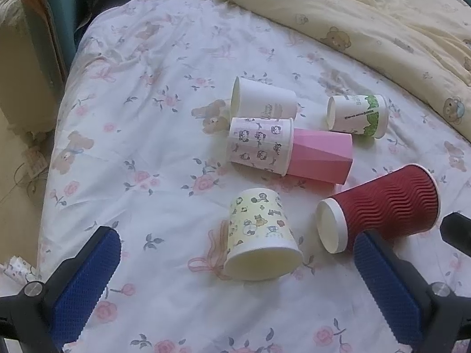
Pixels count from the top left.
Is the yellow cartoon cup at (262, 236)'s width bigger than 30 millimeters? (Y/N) Y
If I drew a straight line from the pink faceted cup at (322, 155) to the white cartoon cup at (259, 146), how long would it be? Close to 7.3 centimeters.
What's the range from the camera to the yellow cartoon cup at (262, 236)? Roughly 21.9 centimeters from the viewpoint.
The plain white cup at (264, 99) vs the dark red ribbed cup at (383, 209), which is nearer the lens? The dark red ribbed cup is nearer the lens.
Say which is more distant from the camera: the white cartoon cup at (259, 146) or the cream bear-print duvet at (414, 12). Looks like the cream bear-print duvet.
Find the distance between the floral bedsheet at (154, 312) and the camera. 21.3 centimeters, roughly.
